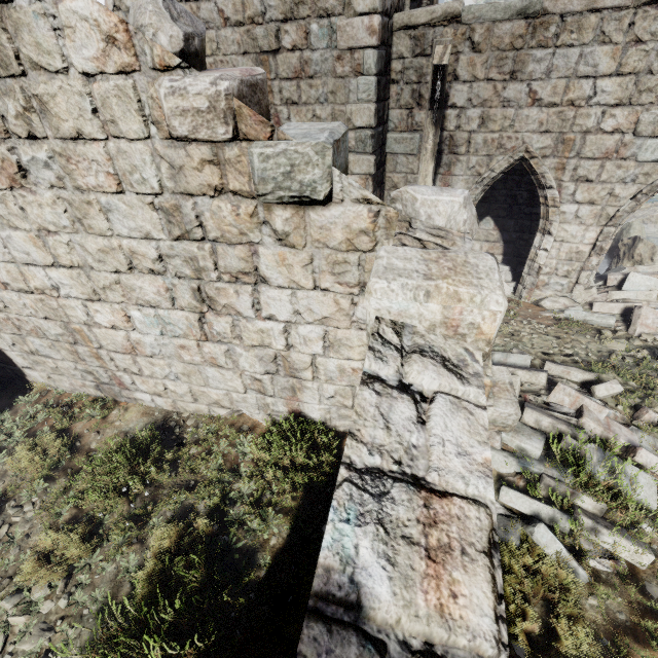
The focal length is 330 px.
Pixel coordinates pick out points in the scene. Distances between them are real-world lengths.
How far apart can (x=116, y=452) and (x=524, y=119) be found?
9.12 m

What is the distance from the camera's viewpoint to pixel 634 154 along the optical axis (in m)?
5.97

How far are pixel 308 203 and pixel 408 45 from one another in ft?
18.9

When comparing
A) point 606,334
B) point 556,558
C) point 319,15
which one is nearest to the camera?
point 556,558

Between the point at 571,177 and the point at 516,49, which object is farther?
the point at 571,177

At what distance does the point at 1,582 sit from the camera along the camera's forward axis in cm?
380

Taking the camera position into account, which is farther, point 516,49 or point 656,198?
point 656,198

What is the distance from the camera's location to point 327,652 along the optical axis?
96cm

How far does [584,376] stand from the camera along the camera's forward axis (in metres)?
5.19

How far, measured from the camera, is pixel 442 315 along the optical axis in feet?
6.05

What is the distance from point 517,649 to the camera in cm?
294

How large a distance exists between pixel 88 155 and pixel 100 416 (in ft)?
14.6

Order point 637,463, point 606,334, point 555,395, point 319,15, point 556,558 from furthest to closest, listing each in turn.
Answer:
point 606,334 → point 319,15 → point 555,395 → point 637,463 → point 556,558

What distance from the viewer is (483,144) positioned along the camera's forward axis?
676 centimetres

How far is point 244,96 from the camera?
9.07ft

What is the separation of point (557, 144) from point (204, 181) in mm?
6775

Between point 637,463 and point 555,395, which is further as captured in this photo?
point 555,395

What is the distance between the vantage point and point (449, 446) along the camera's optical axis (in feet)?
4.77

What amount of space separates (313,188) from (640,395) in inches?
225

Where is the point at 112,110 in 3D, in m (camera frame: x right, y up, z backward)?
(-1.89, 1.91, -2.88)

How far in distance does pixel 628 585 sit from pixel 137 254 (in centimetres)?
605

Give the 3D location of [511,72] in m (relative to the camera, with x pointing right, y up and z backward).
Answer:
(3.31, 4.65, -5.97)

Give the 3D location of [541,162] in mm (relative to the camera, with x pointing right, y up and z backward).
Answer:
(4195, 3280, -6500)
